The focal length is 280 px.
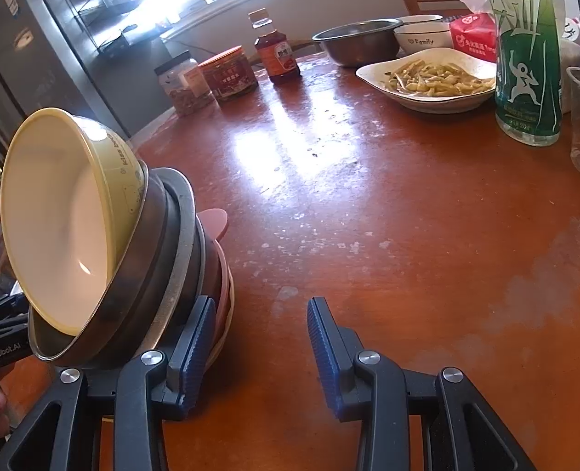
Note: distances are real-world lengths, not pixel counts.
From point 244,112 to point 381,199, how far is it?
1.050 feet

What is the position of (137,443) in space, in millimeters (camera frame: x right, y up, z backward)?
(-32, -46, -42)

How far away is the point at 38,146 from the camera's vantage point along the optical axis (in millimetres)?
101

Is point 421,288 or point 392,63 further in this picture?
point 392,63

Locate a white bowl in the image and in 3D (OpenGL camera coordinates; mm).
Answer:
[423,37], at (194, 271, -292)

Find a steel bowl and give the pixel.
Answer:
(356, 40)

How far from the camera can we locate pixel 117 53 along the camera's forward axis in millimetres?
778

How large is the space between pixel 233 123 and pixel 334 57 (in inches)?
8.61

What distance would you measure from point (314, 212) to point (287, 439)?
0.152 metres

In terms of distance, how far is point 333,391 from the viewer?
7.2cm

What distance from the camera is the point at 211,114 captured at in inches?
19.49

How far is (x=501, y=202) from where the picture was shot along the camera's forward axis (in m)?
0.152

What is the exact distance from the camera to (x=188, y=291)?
0.110 meters

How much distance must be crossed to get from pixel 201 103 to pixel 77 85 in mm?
623

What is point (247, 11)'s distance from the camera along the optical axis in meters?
1.023

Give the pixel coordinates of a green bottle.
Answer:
(522, 31)

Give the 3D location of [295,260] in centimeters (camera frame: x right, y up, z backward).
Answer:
(0.3, -1.6, -18.4)

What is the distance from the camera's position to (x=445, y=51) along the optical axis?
283mm

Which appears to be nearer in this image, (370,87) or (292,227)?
(292,227)

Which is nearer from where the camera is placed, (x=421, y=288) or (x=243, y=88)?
(x=421, y=288)
